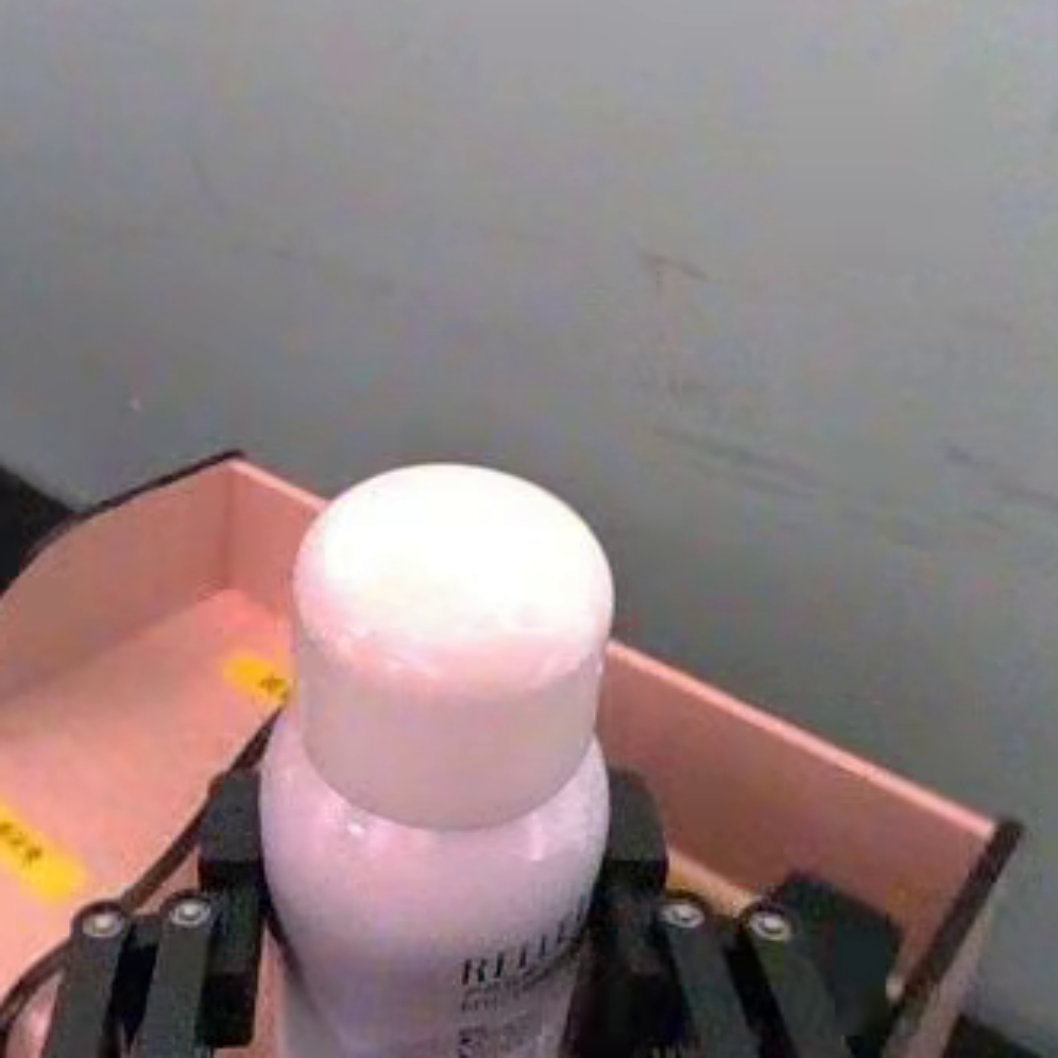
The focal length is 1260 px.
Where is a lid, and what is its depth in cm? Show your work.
Position in the image: (450, 591)
Edges: (452, 466), (452, 826)
Span in pixels = 826 - 466 = 360 px
Physical span: about 3.7 cm
Depth = focal length * physical span / span in pixels = 1260 * 3.7 / 360 = 12.9 cm
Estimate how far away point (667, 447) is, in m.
0.445
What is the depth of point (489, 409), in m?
0.491
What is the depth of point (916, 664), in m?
0.408
